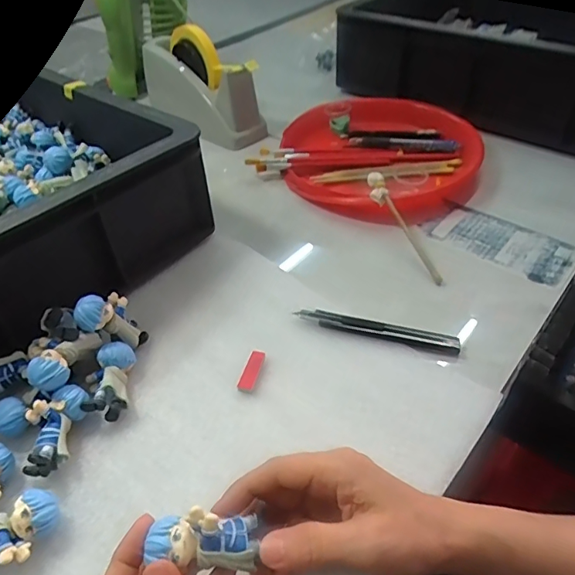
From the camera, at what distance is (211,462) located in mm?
328

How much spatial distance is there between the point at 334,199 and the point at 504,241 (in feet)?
0.618

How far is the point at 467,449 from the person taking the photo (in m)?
0.323

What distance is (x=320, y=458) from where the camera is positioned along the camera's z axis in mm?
258

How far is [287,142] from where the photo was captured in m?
0.637

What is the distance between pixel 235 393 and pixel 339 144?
0.413 meters

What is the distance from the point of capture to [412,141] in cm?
64.4

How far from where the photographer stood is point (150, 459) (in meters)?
0.331

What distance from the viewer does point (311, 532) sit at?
0.234 meters

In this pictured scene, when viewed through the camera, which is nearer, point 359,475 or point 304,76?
point 359,475

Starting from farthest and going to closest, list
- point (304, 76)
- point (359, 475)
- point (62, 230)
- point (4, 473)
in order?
point (304, 76) → point (62, 230) → point (4, 473) → point (359, 475)

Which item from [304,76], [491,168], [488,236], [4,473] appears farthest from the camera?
[304,76]

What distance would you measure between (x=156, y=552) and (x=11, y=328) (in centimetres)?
23.1

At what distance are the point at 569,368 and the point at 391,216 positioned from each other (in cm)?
38.5

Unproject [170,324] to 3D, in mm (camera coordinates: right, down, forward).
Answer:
(-104, 33, 422)

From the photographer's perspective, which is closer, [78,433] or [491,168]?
[78,433]

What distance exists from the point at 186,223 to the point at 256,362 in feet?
0.600

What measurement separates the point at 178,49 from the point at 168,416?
562mm

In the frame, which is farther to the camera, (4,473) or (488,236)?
(488,236)

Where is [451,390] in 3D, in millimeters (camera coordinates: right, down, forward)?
(126, 79, 364)

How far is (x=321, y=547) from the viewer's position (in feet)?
0.745

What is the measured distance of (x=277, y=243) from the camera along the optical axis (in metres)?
0.538

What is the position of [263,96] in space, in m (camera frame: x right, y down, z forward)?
(-0.052, -0.421, 1.048)
